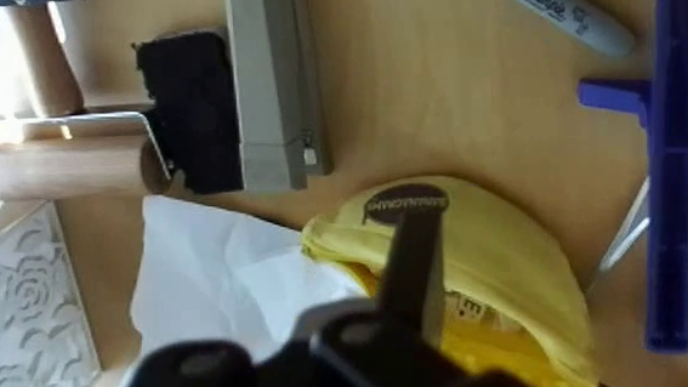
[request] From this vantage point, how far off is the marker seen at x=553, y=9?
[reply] About 473 mm.
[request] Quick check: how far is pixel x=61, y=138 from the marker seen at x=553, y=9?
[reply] Best guess: 314 mm.
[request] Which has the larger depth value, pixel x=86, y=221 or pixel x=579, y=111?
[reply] Pixel x=86, y=221, by depth.
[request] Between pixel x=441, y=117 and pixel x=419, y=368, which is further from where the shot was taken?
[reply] Pixel x=441, y=117 is further.
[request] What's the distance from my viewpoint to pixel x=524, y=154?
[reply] Looks like 535 mm.
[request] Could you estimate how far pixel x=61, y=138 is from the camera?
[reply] It's 589 mm away.
